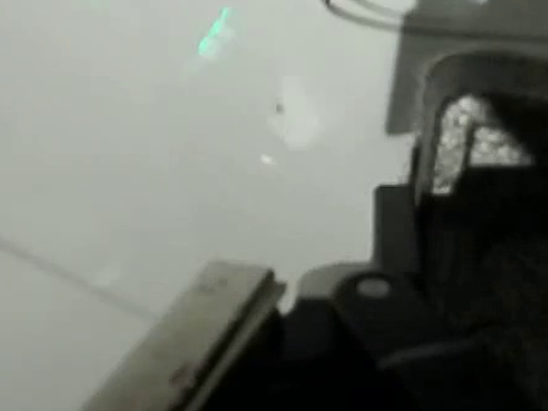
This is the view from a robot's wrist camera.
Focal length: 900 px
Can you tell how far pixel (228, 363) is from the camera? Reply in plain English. I'd say 10.7 cm.
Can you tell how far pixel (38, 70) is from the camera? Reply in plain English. I'd say 25.8 cm.
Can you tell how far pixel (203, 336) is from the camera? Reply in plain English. I'd say 11.2 cm.
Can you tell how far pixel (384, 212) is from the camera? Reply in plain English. I'd say 14.4 cm.
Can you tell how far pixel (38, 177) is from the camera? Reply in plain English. I'd say 24.7 cm.
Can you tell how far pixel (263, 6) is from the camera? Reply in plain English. I'd say 27.8 cm.
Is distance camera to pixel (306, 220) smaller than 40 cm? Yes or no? yes
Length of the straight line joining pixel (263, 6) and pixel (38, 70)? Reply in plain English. I'd say 6.9 cm.
